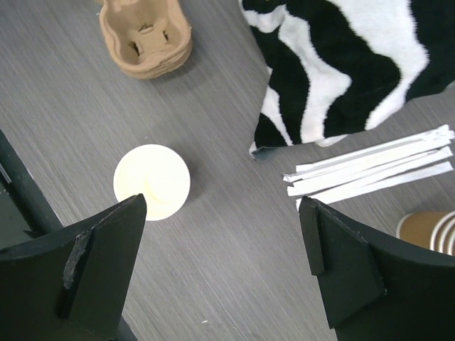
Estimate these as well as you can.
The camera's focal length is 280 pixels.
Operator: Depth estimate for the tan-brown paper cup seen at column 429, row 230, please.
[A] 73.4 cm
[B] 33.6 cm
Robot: B
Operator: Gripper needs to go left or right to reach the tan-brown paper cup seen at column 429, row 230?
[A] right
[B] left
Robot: A
